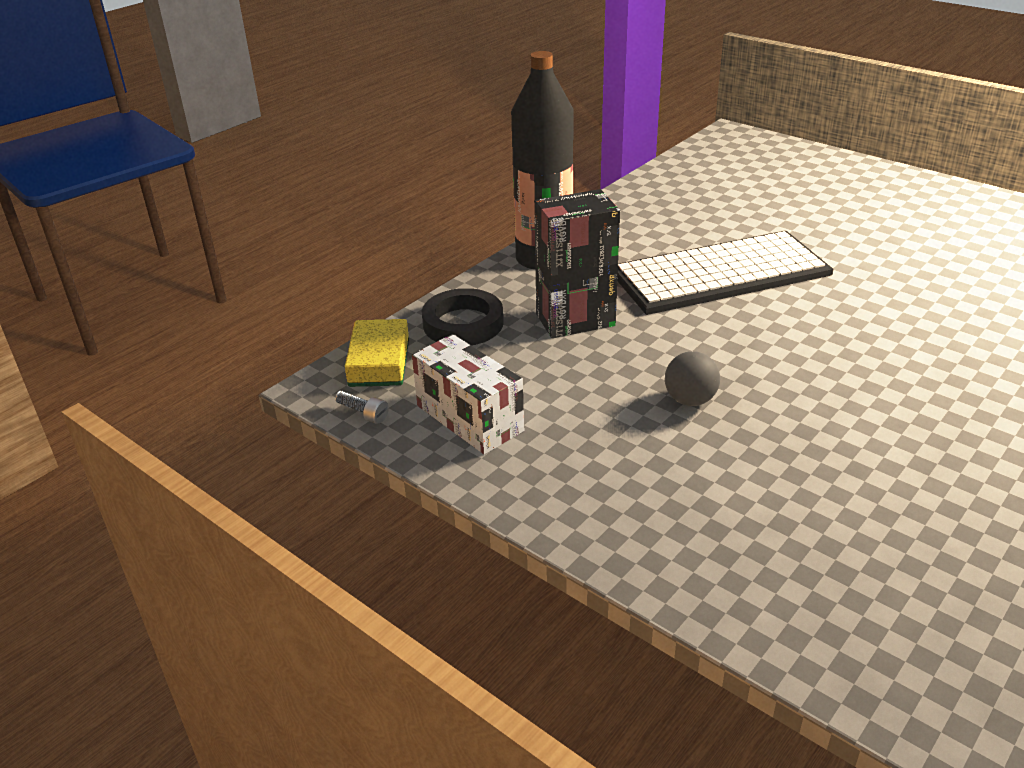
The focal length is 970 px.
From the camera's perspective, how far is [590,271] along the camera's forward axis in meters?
1.272

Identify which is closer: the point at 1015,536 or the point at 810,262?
the point at 1015,536

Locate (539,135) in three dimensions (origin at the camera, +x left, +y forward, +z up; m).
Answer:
(-0.038, 1.340, 0.344)

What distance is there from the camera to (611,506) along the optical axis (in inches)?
41.37

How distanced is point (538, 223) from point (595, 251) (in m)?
0.083

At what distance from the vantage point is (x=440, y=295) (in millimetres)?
1370

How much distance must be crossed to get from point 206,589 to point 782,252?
3.104 ft

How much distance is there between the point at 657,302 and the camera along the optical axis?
1.357m

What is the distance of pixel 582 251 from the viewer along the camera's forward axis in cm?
125.0

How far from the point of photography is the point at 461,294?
1.371 metres

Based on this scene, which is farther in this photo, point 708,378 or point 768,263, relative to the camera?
point 768,263

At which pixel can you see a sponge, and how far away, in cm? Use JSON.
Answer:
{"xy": [377, 353], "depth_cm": 124.2}

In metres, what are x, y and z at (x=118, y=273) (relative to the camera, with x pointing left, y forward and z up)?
(1.192, 2.930, 0.335)

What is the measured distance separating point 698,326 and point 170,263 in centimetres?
211.7

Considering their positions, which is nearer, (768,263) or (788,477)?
(788,477)

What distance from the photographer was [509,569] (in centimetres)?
192.0

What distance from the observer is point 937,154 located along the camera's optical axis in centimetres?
168.8

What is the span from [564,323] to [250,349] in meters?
1.484
